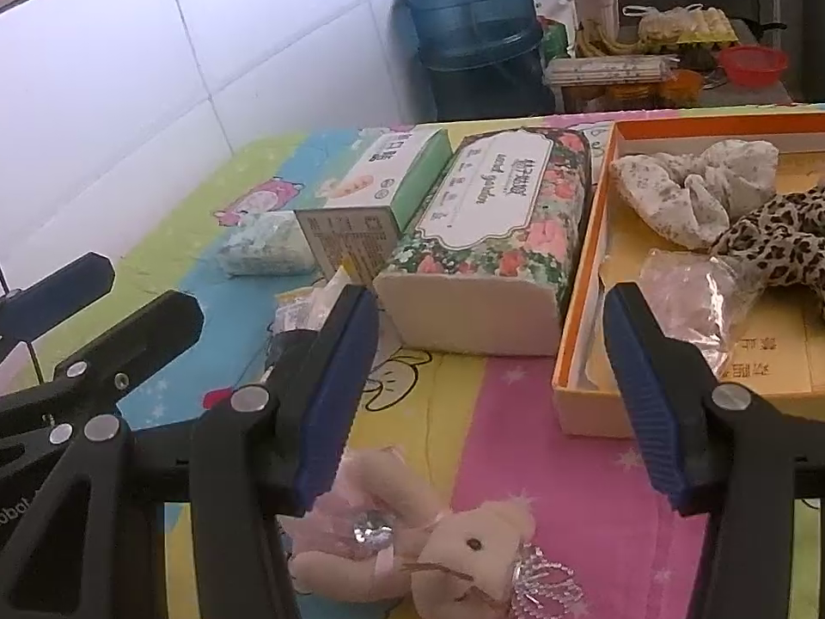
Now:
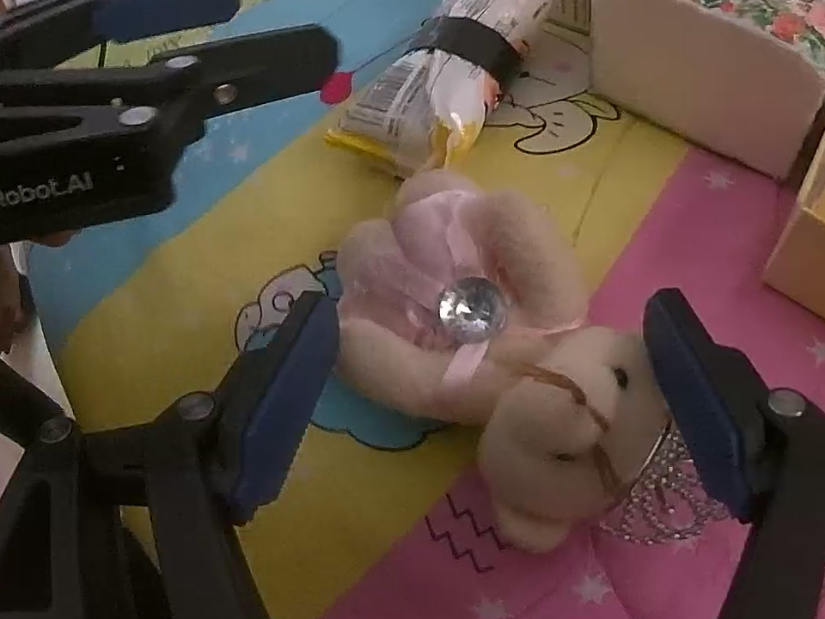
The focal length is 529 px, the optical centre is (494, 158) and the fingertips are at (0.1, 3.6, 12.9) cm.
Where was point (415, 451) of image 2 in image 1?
out of view
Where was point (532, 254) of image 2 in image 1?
[390, 488]
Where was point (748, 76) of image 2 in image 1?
[498, 307]
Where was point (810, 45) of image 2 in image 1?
[531, 270]
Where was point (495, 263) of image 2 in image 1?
[376, 499]
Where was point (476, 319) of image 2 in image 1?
[380, 533]
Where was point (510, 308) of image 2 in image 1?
[396, 521]
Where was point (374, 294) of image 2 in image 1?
[311, 539]
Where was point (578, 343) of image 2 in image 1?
[440, 533]
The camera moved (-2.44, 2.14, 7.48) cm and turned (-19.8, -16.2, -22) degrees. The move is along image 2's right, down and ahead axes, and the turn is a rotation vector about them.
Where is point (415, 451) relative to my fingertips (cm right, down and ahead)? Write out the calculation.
Same point in image 1: out of view, so can't triangulate
Depth: about 11.6 cm
Right of the camera: about -2.0 cm
Down from the camera: about 7.3 cm
From the fingertips = (right, down, depth) - fingertips = (-2.0, 7.3, 11.6) - (0.1, 3.6, 12.9) = (-2.1, 3.7, -1.3) cm
If I closed now, would that point be between the fingertips? no
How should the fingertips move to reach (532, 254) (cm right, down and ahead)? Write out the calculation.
Same point in image 1: (390, 488)
Lens distortion: too large to triangulate
Depth: about 11.7 cm
Right of the camera = (x - centre x) * depth / focal length = (532 - 494) * 11.7 / 529 = 0.8 cm
Down from the camera = (y - centre y) * depth / focal length = (254 - 158) * 11.7 / 529 = 2.1 cm
From the fingertips = (right, down, depth) - fingertips = (0.8, 2.1, 11.7) - (0.1, 3.6, 12.9) = (0.7, -1.5, -1.2) cm
If I closed now, would that point be between the fingertips? maybe
